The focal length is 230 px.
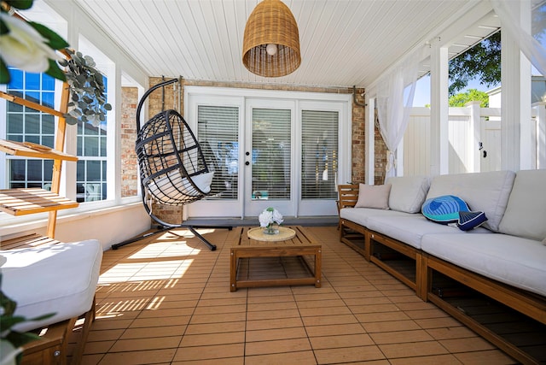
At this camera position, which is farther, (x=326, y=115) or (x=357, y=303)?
(x=326, y=115)

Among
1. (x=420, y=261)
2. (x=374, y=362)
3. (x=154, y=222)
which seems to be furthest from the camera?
(x=154, y=222)

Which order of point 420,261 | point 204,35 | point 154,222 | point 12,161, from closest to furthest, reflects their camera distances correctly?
1. point 420,261
2. point 12,161
3. point 204,35
4. point 154,222

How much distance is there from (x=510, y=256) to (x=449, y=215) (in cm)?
71

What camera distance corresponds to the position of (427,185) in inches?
97.1

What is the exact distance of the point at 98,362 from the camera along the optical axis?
3.36 ft

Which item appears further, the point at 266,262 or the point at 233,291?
the point at 266,262

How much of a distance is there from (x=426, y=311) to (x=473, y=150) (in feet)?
12.5

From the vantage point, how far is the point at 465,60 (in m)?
3.59

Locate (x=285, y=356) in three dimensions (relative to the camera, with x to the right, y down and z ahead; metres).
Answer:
(0.06, 0.80, 1.06)

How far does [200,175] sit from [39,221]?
151cm

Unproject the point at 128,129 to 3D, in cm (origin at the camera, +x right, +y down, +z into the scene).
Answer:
(-215, -78, 342)

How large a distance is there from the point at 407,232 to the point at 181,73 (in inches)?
147

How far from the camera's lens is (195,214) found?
12.8ft

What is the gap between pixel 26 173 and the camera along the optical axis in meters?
2.21

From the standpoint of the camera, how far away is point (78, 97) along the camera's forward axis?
1570 millimetres

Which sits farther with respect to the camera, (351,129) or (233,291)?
(351,129)

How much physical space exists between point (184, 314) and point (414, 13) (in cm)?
328

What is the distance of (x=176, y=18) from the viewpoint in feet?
7.88

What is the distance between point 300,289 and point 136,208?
2.61 metres

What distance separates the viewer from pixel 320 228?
12.4ft

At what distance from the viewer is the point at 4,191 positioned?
4.30 ft

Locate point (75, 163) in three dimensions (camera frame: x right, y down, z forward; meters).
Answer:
(-1.89, -0.18, 2.20)
